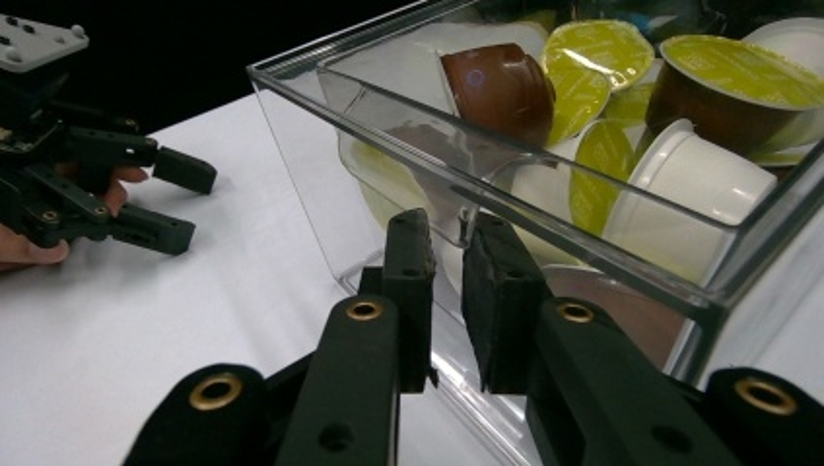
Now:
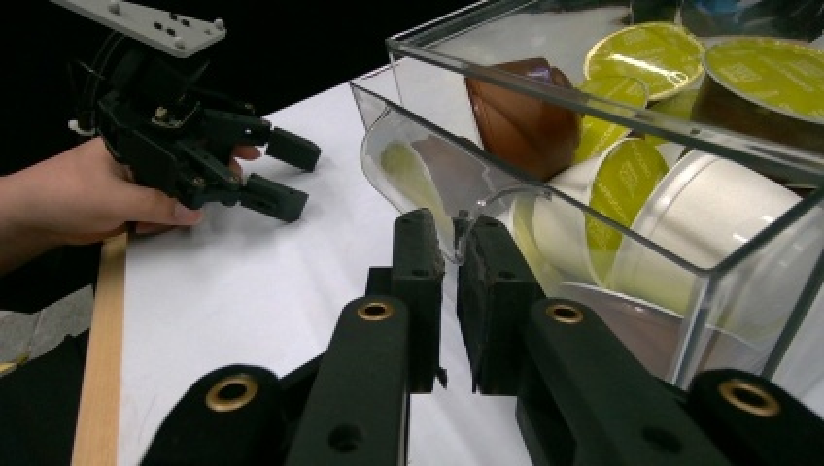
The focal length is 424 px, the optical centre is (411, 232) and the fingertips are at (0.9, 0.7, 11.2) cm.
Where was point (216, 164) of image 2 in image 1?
[79, 193]
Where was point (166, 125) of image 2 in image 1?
[10, 149]
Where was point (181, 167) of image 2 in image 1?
[26, 201]
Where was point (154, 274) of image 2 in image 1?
[10, 319]
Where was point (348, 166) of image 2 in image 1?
[249, 188]
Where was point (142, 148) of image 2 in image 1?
out of view
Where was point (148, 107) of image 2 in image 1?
out of view
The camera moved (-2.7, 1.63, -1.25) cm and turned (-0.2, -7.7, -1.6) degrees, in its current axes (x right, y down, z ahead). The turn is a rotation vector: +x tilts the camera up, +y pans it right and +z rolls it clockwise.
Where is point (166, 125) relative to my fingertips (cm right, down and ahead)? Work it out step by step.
Same point in image 1: (10, 149)
Lens distortion: small
Without the rotation = (10, 149) rotated by (0.2, 7.7, 1.6) degrees = (108, 147)
Shift in x = 108 - 166 = -58 px
Pixels from centre = 108 - 411 = -303 px
Depth = (focal length * move right - pixels from centre * move ahead) / shift = (424 * (-2.7) - (-303) * (-1.25)) / (-58) = (-1144.8 - 378.75) / (-58) = -1523.55 / (-58) = 26.3 cm
Right of the camera: about -15.4 cm
Down from the camera: about -6.7 cm
Offset = (right, down, depth) - fingertips = (-15.4, -6.7, 26.3) - (0.9, 0.7, 11.2) = (-16.3, -7.4, 15.1) cm
Between the fingers? no
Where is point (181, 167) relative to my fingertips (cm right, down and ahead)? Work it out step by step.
Same point in image 1: (26, 201)
Lens distortion: small
Without the rotation = (26, 201) rotated by (0.2, 7.7, 1.6) degrees = (120, 194)
Shift in x = 120 - 181 = -61 px
Pixels from centre = 120 - 411 = -291 px
Depth = (focal length * move right - pixels from centre * move ahead) / shift = (424 * (-2.7) - (-291) * (-1.25)) / (-61) = (-1144.8 - 363.75) / (-61) = -1508.55 / (-61) = 24.7 cm
Right of the camera = (x - centre x) * depth / focal length = (181 - 411) * 24.7 / 424 = -13.4 cm
Down from the camera = (y - centre y) * depth / focal length = (167 - 232) * 24.7 / 424 = -3.8 cm
Offset = (right, down, depth) - fingertips = (-13.4, -3.8, 24.7) - (0.9, 0.7, 11.2) = (-14.3, -4.5, 13.5) cm
Between the fingers? no
